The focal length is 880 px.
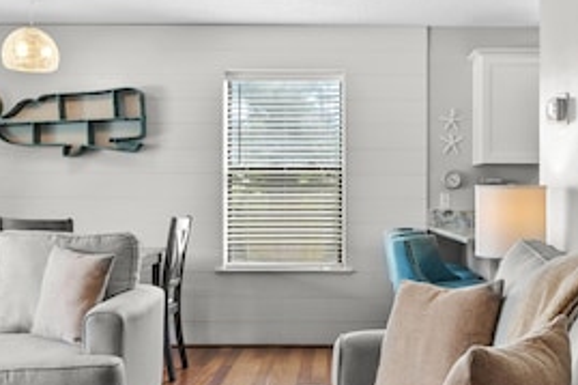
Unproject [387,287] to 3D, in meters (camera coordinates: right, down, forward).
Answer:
(0.76, 0.73, 6.76)

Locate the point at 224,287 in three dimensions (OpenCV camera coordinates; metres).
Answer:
(-0.50, 0.73, 6.78)

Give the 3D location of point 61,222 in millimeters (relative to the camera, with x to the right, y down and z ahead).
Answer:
(-1402, 185, 5419)

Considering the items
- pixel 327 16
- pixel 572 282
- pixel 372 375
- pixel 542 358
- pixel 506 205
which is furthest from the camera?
pixel 327 16

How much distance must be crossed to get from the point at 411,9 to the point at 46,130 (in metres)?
2.92

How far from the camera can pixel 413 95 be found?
265 inches

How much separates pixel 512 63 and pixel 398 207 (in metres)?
1.36

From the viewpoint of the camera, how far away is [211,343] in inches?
266

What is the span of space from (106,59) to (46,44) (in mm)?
1303

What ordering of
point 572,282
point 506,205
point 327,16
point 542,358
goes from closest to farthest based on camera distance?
point 542,358
point 572,282
point 506,205
point 327,16

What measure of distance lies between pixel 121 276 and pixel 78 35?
10.1 feet

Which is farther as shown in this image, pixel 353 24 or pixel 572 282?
pixel 353 24

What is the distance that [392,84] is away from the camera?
6743 mm

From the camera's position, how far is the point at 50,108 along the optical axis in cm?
678

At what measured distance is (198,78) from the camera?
6795mm

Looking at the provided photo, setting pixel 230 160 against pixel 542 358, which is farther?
pixel 230 160

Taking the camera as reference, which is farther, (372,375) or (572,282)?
(372,375)

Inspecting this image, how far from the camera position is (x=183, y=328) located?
6.80m

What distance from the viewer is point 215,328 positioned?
6.76 m

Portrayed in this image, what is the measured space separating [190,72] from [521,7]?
251cm

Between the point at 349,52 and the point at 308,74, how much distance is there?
0.36 m

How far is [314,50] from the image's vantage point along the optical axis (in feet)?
22.2

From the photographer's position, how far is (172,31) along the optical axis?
6804 millimetres
